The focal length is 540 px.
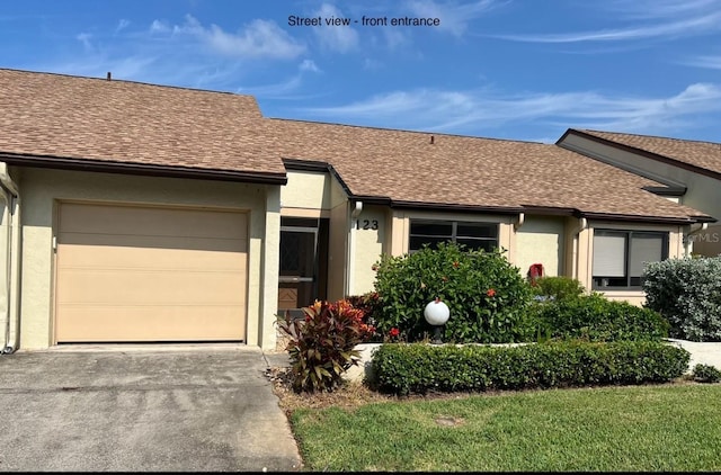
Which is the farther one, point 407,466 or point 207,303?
point 207,303

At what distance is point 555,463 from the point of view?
4391mm

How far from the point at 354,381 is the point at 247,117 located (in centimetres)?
711

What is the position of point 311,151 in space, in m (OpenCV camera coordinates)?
(-1.23, -2.16, 13.59)

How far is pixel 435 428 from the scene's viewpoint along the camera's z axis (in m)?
5.20

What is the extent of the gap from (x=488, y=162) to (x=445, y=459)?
11701 mm

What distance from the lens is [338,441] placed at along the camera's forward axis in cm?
480

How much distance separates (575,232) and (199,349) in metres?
8.52

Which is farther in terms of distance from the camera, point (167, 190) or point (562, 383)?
point (167, 190)

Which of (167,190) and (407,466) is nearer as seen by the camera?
(407,466)

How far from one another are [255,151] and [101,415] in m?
5.35

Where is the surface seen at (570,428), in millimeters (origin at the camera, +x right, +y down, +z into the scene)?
(2020, 1836, 5219)

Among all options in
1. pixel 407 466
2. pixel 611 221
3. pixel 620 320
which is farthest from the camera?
pixel 611 221

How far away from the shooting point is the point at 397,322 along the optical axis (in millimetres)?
7543

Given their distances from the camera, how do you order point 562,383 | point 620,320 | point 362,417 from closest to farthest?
point 362,417
point 562,383
point 620,320

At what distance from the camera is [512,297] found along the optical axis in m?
7.91

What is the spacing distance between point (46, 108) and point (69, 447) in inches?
296

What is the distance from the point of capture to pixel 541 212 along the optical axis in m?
12.1

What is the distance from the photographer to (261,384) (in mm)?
6770

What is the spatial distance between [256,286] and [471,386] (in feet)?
13.7

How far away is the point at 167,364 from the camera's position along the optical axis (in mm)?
7633

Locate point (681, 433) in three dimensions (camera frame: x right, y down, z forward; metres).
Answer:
(3.04, 1.87, 5.16)

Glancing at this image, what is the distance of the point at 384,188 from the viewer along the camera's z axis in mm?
11555
